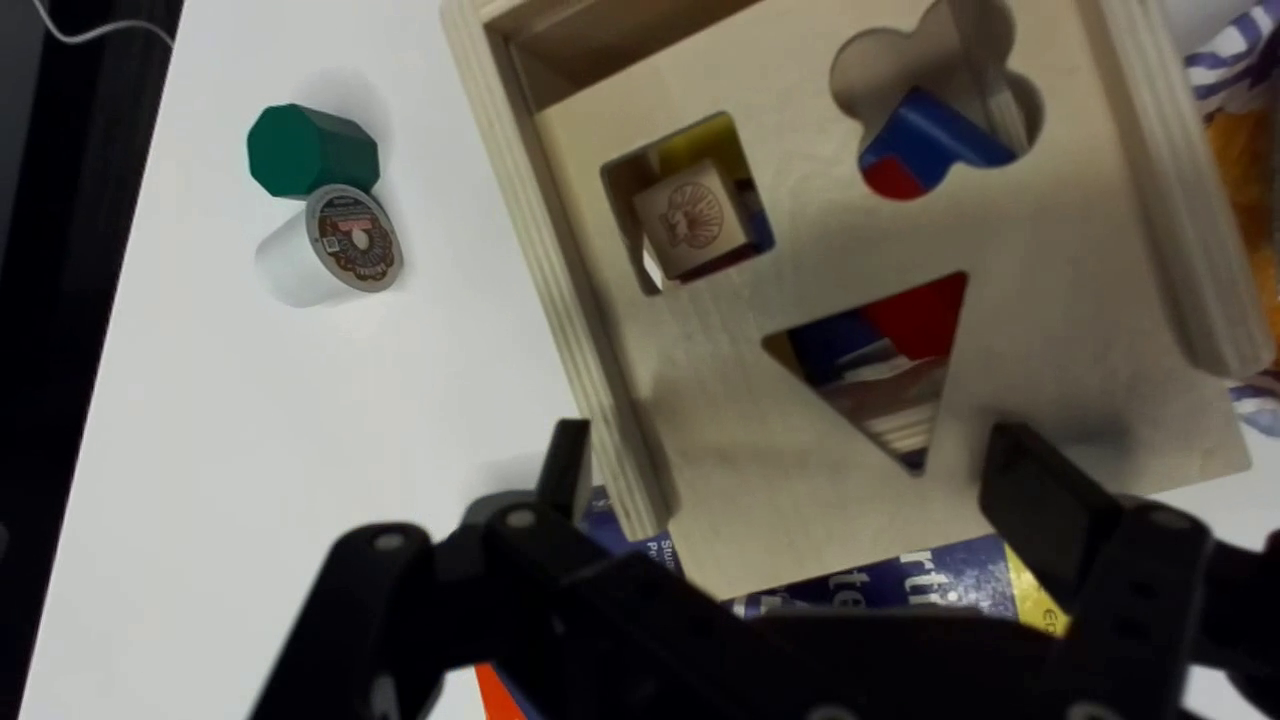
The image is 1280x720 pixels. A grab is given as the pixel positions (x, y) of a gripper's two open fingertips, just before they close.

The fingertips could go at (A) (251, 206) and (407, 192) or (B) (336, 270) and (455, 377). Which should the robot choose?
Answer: A

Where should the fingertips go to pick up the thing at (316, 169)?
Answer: [[263, 225], [380, 195]]

